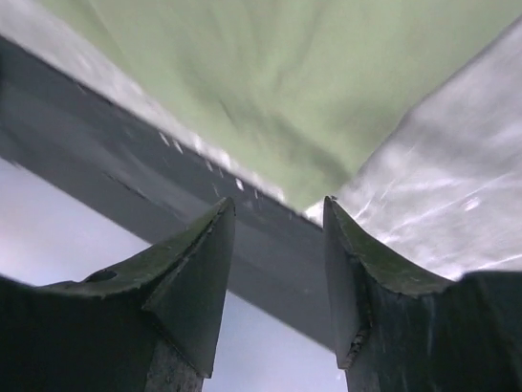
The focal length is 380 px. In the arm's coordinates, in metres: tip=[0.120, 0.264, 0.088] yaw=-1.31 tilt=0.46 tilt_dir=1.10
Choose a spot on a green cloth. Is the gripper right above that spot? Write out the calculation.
Green cloth: pixel (290, 47)
Going straight down, the gripper lands at: (333, 117)
Offset right in the picture ≈ -0.026 m
Offset up in the picture ≈ 0.037 m
Picture right, in the arm's axes = (cos(yaw), sin(yaw)) = (cos(-1.31), sin(-1.31)) = (0.258, -0.966)
Picture up, in the arm's axes = (-sin(yaw), cos(yaw)) = (0.966, 0.258)
Move = offset right · picture right + offset up · picture up = -0.026 · (0.258, -0.966) + 0.037 · (0.966, 0.258) = (0.029, 0.035) m
Goal = tip + move = (0.120, 0.264) + (0.029, 0.035) = (0.149, 0.299) m
Length of the move = √(0.029² + 0.035²) = 0.045 m
Lined up (within 0.02 m)? 0.045 ≥ 0.02, so no
